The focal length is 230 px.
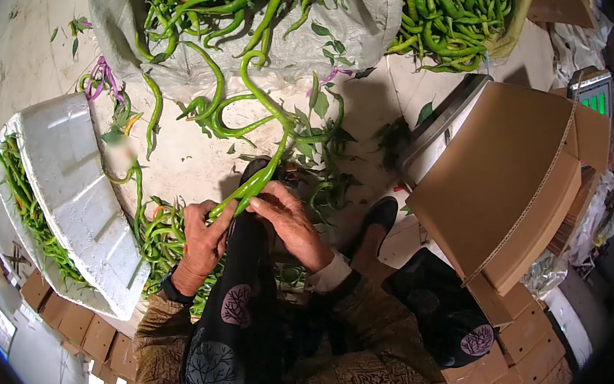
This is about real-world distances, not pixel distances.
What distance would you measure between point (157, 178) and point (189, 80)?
0.256 metres

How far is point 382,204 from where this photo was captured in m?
0.575

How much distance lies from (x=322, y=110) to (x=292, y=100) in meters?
0.064

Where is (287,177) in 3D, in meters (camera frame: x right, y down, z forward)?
(-0.042, -0.031, 0.501)

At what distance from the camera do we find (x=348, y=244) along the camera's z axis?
0.626 metres

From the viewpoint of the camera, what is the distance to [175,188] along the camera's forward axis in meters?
0.494

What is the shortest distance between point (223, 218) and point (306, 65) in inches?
12.45

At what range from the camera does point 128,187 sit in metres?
0.474

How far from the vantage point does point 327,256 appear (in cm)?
32.9

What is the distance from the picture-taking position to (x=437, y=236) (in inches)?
13.49

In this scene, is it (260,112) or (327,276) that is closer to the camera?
(327,276)

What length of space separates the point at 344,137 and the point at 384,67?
0.176 meters

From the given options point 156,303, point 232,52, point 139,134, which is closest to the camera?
point 156,303

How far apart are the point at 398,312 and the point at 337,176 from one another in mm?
315

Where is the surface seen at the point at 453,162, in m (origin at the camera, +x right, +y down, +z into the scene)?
(0.290, -0.050, 0.379)

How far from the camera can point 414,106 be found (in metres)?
0.458

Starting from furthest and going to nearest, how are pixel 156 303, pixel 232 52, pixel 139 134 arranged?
pixel 139 134 → pixel 232 52 → pixel 156 303

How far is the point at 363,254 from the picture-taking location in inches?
21.84

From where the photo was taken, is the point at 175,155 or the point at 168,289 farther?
the point at 175,155

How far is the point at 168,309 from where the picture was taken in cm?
30.9

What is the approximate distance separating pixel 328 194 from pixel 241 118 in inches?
9.98

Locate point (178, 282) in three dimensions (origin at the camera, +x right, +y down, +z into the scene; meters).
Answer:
(-0.223, 0.167, 0.335)

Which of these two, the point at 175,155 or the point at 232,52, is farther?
the point at 175,155
